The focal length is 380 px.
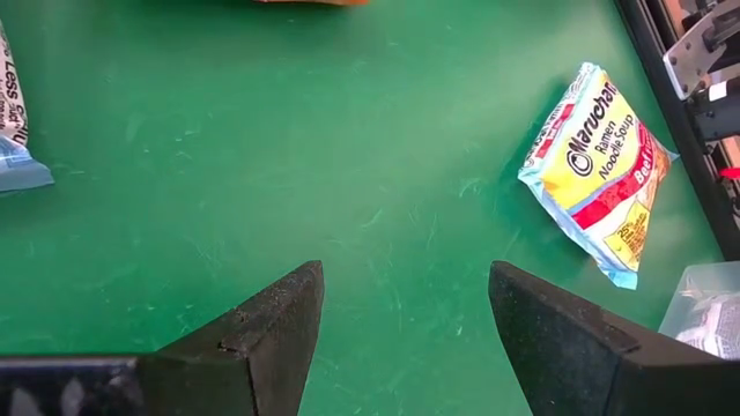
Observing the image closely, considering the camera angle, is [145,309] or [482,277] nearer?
[145,309]

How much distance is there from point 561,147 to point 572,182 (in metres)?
0.024

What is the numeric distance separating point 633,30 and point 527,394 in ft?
1.388

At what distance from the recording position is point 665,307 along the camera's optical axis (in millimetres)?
327

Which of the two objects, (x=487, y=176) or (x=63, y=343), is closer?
(x=63, y=343)

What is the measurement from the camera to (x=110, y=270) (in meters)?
0.132

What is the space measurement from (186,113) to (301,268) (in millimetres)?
95

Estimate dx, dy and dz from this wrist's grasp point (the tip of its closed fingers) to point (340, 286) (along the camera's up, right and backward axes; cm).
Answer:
(-1.6, -2.5, -6.6)

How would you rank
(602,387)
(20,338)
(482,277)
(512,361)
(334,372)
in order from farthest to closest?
1. (482,277)
2. (334,372)
3. (20,338)
4. (512,361)
5. (602,387)

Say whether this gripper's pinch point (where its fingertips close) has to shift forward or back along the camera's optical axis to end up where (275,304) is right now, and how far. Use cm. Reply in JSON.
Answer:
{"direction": "back", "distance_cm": 3.3}

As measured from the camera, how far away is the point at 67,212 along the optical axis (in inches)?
5.05

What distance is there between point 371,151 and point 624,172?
7.20 inches

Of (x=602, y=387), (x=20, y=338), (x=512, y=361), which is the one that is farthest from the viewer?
(x=20, y=338)

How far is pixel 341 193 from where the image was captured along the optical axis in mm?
182

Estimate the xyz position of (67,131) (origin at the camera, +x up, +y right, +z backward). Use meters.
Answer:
(0.029, -0.108, -0.131)

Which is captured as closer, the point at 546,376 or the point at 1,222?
the point at 546,376

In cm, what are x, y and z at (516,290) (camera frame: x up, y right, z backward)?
(-1.9, 3.4, -8.8)

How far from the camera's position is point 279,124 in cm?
17.2

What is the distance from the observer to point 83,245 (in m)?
0.129

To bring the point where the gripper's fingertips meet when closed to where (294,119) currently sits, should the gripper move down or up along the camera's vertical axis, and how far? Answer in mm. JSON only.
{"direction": "up", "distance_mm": 62}

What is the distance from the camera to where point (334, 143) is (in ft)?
0.606

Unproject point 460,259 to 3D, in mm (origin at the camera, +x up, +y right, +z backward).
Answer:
(-27, 50, -215)

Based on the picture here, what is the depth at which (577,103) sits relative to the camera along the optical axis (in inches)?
10.28

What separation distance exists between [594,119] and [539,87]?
0.151ft

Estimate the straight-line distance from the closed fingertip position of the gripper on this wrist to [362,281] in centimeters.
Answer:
7.5

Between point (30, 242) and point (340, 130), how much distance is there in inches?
5.01

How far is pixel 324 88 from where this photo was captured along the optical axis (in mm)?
186
